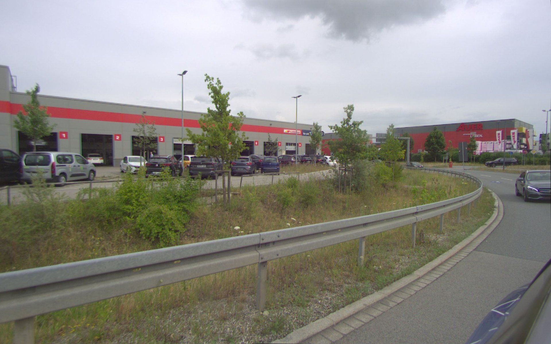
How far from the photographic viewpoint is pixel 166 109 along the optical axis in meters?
36.2

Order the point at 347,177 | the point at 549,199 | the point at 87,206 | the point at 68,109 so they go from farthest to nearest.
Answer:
the point at 68,109
the point at 347,177
the point at 549,199
the point at 87,206

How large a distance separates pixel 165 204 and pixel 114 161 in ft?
83.5

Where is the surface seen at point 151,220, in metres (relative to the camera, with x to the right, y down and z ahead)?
(-4.35, 1.81, 10.31)

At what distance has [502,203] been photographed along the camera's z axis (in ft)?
41.6

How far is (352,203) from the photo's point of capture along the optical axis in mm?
17960

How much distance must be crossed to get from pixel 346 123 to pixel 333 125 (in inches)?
45.8

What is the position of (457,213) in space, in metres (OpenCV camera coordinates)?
(6.63, 1.53, 10.16)

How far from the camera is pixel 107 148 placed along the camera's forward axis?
40.7 metres

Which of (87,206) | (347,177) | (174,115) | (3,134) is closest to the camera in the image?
(87,206)

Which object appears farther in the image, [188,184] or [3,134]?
[3,134]

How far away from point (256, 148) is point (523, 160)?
5322 centimetres

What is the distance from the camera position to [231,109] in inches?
530

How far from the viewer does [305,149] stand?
5887 centimetres

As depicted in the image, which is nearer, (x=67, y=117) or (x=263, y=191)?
(x=263, y=191)

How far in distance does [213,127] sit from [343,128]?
9045 mm

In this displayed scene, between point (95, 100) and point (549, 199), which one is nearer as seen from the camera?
point (549, 199)

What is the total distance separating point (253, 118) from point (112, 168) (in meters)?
22.1

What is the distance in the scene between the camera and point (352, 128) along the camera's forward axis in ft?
62.4

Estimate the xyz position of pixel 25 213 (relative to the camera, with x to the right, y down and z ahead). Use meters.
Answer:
(-7.46, 1.32, 8.61)

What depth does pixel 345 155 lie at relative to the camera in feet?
62.7

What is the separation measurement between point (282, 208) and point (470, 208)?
8.33 meters

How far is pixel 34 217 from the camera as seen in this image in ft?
30.8
